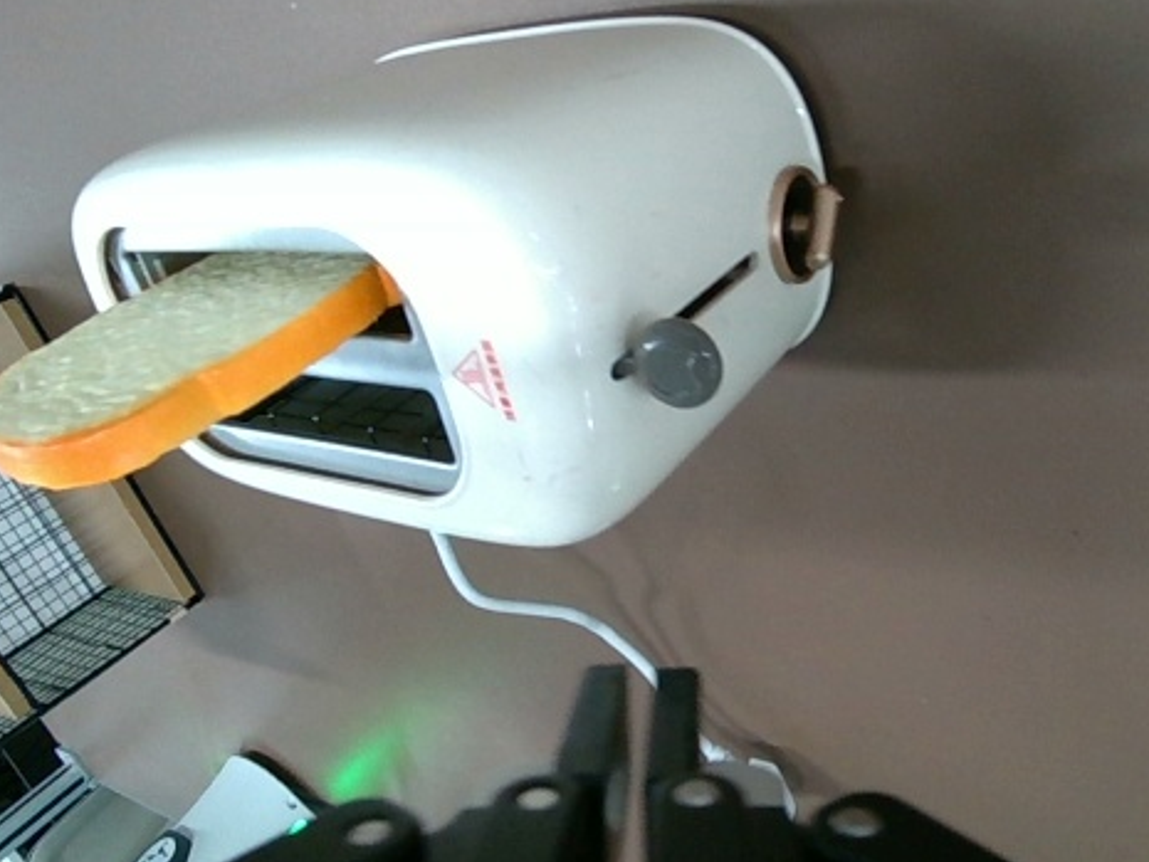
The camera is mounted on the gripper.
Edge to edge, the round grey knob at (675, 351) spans 24 mm.
